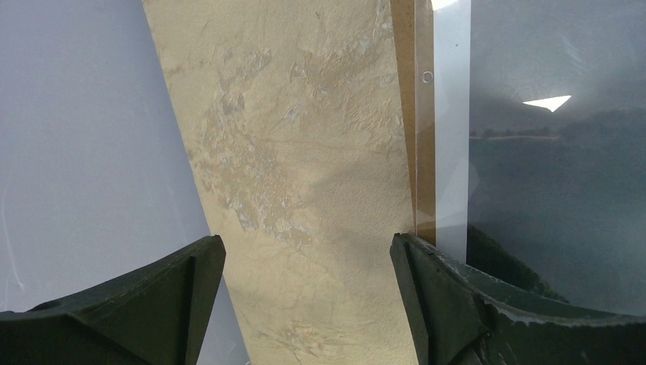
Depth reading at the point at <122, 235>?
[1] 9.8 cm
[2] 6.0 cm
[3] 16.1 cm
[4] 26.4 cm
4
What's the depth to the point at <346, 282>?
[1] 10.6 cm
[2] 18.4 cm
2
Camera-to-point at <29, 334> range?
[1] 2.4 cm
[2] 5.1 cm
2
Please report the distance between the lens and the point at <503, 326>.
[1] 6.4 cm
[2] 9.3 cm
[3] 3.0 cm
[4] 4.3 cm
1
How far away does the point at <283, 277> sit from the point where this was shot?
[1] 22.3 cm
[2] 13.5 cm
1
